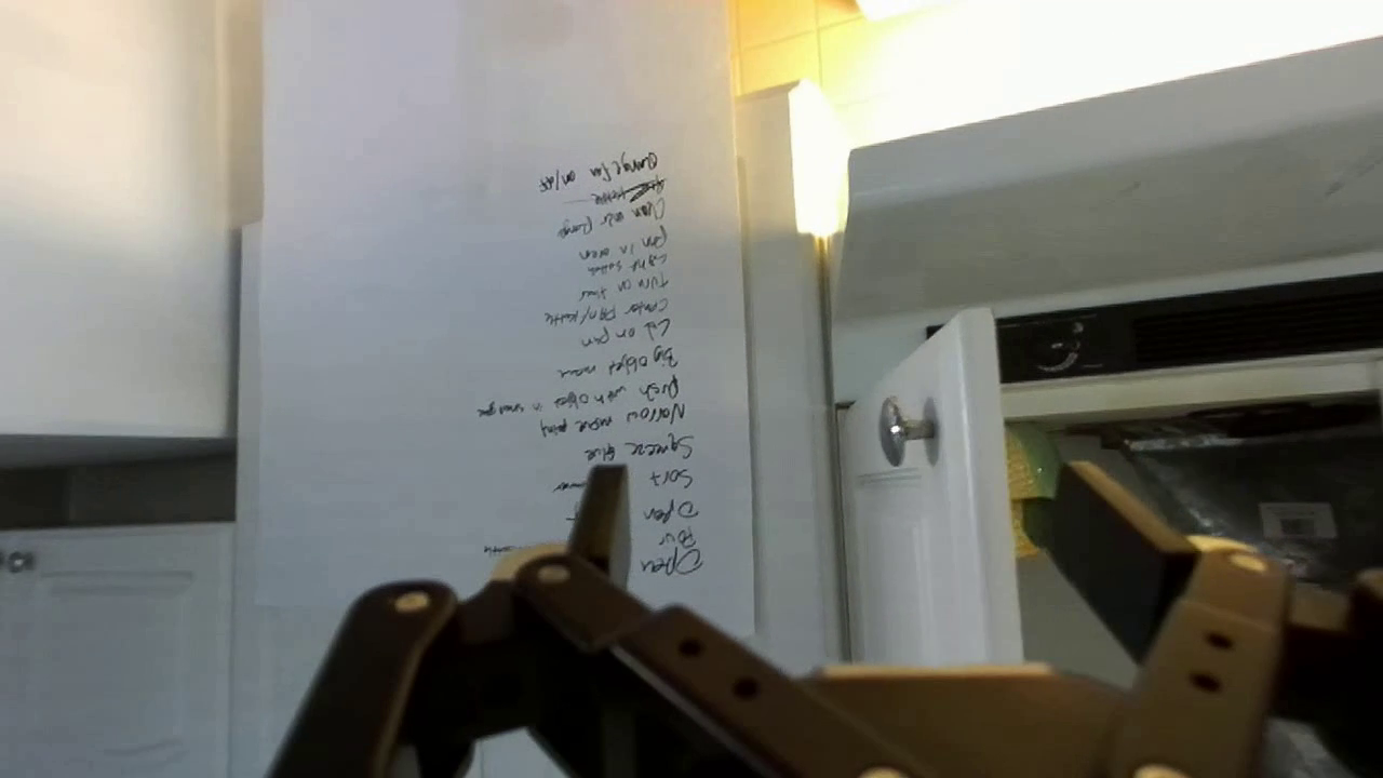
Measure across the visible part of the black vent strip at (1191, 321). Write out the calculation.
True span ~ 5.0 cm
Edge pixels: (1188, 296), (1197, 366)
Span in the image = sqrt((1197 - 1188)**2 + (366 - 296)**2) = 71 px
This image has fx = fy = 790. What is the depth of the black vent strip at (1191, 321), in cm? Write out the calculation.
Depth = focal length * true span / span in the image = 790 * 5.0 / 71 = 55.6 cm
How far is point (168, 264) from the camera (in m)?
0.952
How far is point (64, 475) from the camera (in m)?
1.313
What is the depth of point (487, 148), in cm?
83.6
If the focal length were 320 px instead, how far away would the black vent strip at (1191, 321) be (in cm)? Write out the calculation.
Depth = focal length * true span / span in the image = 320 * 5.0 / 71 = 22.5 cm
